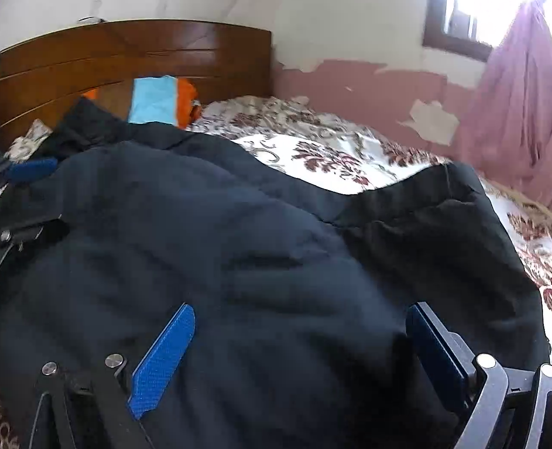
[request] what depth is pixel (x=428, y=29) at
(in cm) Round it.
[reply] Roughly 73 cm from the viewpoint.
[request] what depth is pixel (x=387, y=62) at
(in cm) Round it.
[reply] Roughly 92 cm from the viewpoint.
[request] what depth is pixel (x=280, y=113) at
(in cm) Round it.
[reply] Roughly 109 cm from the viewpoint.
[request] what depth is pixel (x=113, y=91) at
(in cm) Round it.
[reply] Roughly 75 cm from the viewpoint.
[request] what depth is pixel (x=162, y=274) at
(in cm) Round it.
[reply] Roughly 13 cm from the viewpoint.
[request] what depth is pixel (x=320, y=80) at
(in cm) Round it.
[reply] Roughly 120 cm from the viewpoint.
